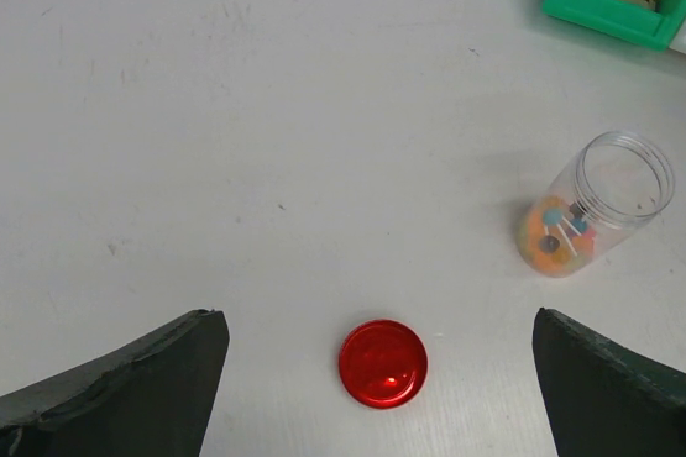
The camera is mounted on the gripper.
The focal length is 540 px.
Is the separation between the red lid and the tool tip below 400 millimetres? Return a boolean. true
